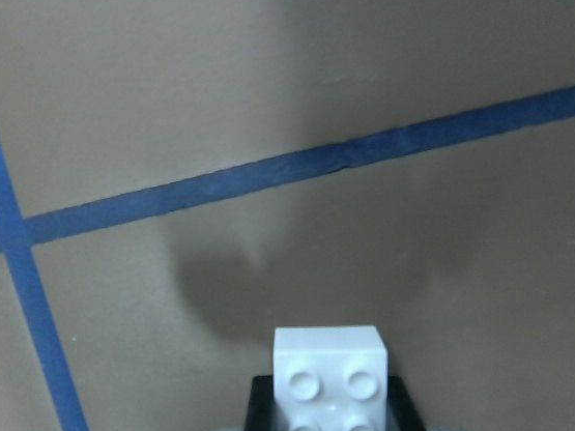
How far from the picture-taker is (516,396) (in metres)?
0.183

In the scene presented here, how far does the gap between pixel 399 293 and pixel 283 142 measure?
2.79 inches

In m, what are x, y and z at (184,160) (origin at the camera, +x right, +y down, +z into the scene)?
(-0.037, -0.020, 0.175)

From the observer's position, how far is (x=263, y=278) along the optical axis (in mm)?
179

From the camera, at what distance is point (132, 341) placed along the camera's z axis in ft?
0.601

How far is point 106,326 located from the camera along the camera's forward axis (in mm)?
182

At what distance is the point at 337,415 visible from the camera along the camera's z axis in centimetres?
14.1

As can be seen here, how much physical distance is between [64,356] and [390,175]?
141 mm

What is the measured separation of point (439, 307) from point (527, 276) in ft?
0.113

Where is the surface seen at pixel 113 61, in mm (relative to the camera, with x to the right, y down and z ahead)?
(-61, -54, 171)

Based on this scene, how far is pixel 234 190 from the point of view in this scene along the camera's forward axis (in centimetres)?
17.5

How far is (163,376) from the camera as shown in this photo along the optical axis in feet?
0.606

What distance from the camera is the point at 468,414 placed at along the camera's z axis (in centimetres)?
18.5

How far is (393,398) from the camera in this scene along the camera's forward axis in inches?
5.48

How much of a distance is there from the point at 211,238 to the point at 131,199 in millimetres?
33

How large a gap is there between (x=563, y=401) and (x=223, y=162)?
6.30 inches

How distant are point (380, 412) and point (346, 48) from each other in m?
0.120

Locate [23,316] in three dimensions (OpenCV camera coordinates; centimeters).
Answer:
(-10.0, 3.8, 18.2)
